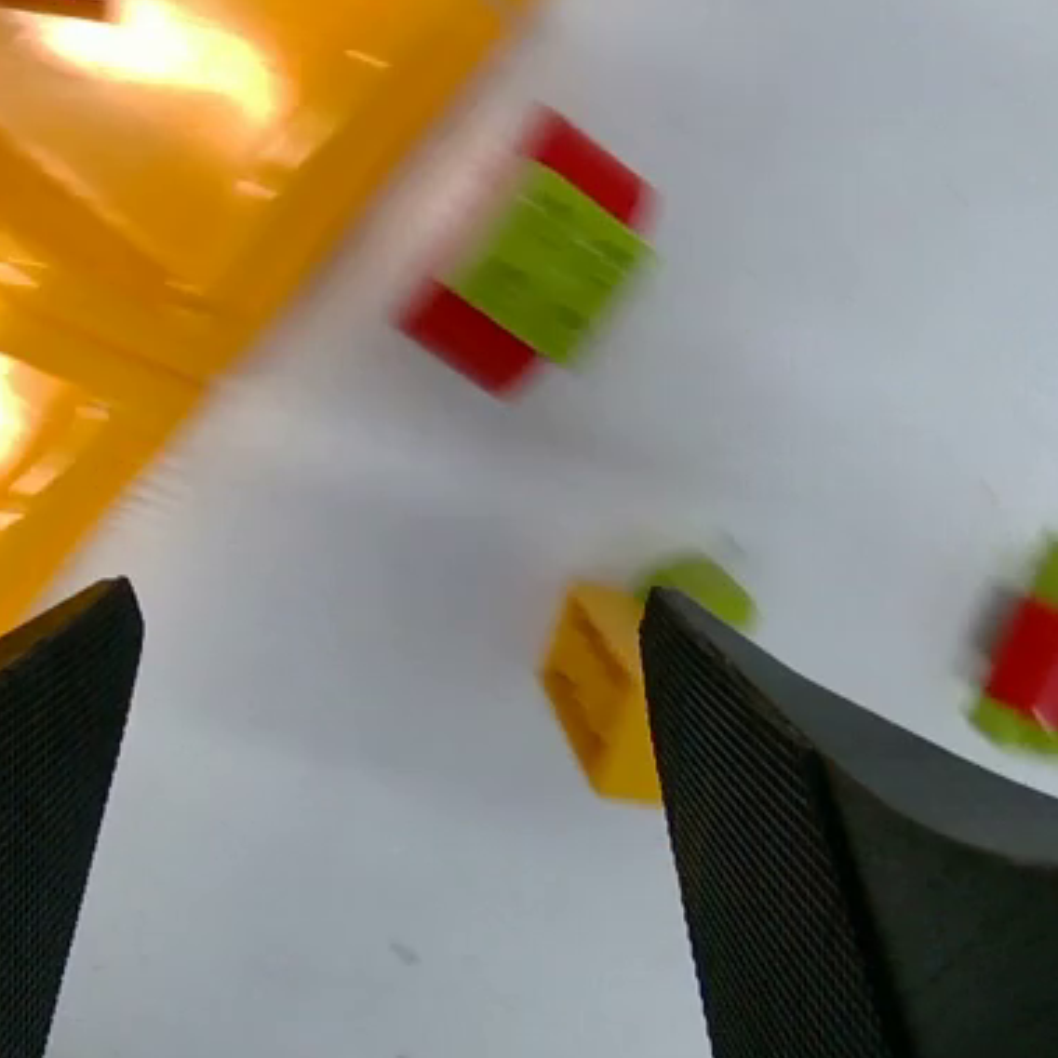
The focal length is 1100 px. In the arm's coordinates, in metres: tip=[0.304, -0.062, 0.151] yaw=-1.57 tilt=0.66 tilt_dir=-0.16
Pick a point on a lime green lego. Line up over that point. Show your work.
Lime green lego: pixel (559, 255)
Going straight down, the gripper lands at: (340, 411)
Error right in the picture ≈ 0.043 m
Error up in the picture ≈ 0.043 m
Picture right, in the arm's axes = (cos(yaw), sin(yaw)) = (cos(-1.57), sin(-1.57)) = (0.001, -1.000)
Picture up, in the arm's axes = (-sin(yaw), cos(yaw)) = (1.000, 0.001)
Move = error right × picture right + error up × picture up = 0.043 × (0.001, -1.000) + 0.043 × (1.000, 0.001) = (0.043, -0.043) m
Goal = tip + move = (0.304, -0.062) + (0.043, -0.043) = (0.347, -0.105) m
Length of the move = √(0.043² + (-0.043)²) = 0.061 m
Lined up already (within 0.02 m)? 0.061 ≥ 0.02, so no
